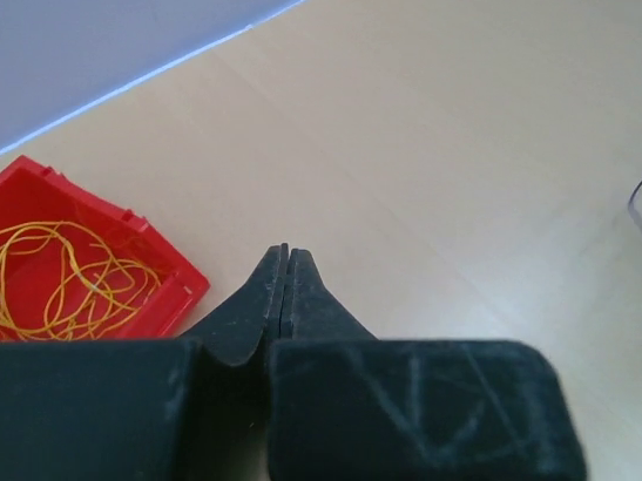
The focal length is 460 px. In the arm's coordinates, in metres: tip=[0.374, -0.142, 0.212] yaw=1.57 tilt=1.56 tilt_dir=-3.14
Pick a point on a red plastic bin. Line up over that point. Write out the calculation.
Red plastic bin: at (27, 192)
Spot straight below the gripper: (334, 414)
Offset right in the image ≈ -0.233 m
Offset up in the image ≈ 0.152 m
Image right, in the arm's axes = (cos(yaw), sin(yaw)) = (cos(1.57), sin(1.57)) = (0.001, 1.000)
Image up, in the arm's axes = (-sin(yaw), cos(yaw)) = (-1.000, 0.001)
Move = offset right × image right + offset up × image up = -0.233 × (0.001, 1.000) + 0.152 × (-1.000, 0.001) = (-0.152, -0.233) m
Target = tip + move = (0.374, -0.142) + (-0.152, -0.233) = (0.222, -0.375) m
Length of the move = √((-0.152)² + (-0.233)²) = 0.278 m
Lined up before the move (within 0.02 m)? 0.278 ≥ 0.02, so no
